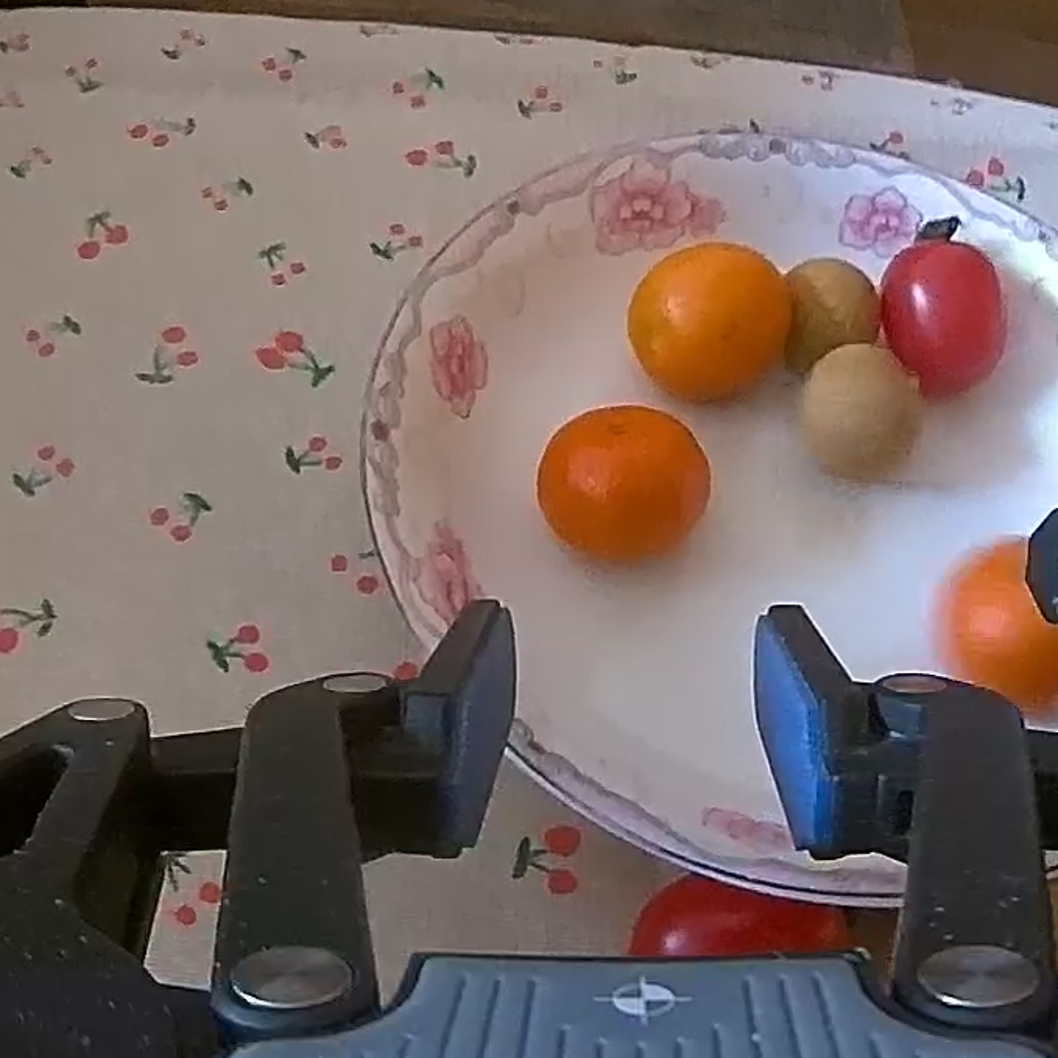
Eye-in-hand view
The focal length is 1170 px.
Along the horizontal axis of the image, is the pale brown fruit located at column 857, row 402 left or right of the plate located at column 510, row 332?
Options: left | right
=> right
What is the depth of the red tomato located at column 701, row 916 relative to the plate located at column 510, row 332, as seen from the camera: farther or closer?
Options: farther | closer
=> closer
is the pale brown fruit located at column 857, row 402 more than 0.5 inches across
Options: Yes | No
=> Yes
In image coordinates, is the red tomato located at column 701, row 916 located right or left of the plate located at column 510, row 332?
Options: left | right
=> right
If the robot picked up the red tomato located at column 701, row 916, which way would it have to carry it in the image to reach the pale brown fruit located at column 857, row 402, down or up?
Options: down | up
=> up
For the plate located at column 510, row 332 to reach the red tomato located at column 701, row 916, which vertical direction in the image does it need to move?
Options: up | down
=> down
